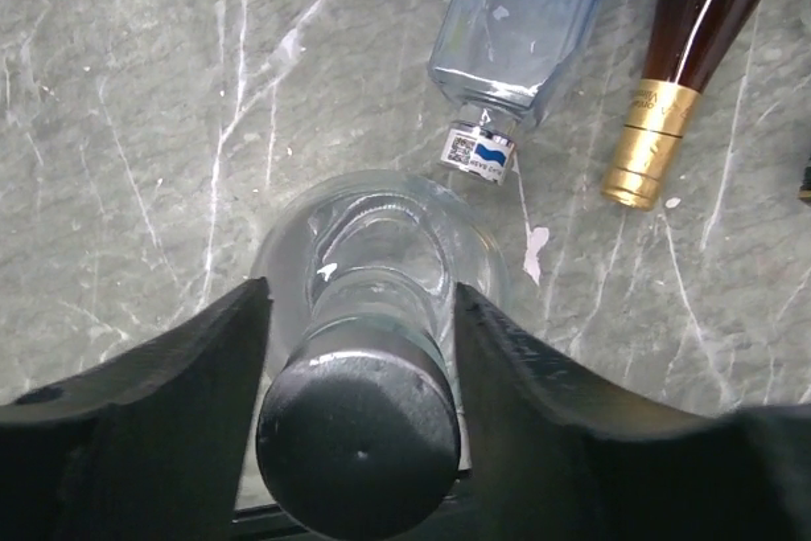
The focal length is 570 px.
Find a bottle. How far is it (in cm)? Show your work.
Pixel: (519, 15)
Edge pixels: (449, 4), (577, 50)
Size in the image = sqrt((577 - 449)**2 + (50 - 4)**2) = 136 px
Physical size ~ 5.9 cm
Depth = focal length * physical size / size in the image = 570 * 5.9 / 136 = 24.7 cm
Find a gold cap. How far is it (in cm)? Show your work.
Pixel: (663, 101)
Edge pixels: (622, 203), (672, 83)
Size in the image = sqrt((672 - 622)**2 + (203 - 83)**2) = 130 px
Physical size ~ 6.2 cm
Depth = focal length * physical size / size in the image = 570 * 6.2 / 130 = 27.2 cm
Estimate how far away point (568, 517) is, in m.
0.059
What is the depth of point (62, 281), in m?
0.333
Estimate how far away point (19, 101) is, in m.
0.325
